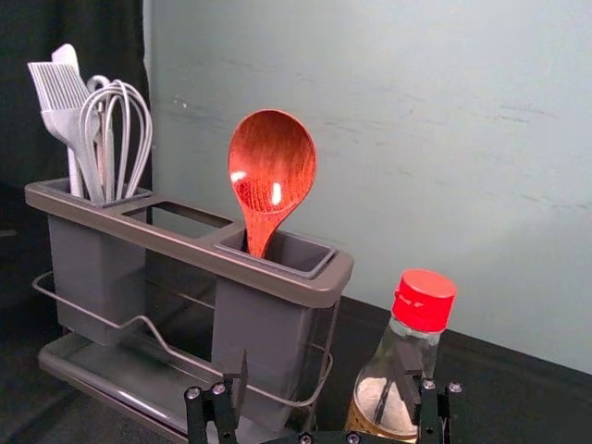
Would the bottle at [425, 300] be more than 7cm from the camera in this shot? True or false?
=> true
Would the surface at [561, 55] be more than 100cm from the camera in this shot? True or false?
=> false
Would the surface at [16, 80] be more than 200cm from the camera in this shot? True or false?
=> false
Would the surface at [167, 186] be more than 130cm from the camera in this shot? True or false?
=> false
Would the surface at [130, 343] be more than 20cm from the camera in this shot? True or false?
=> true
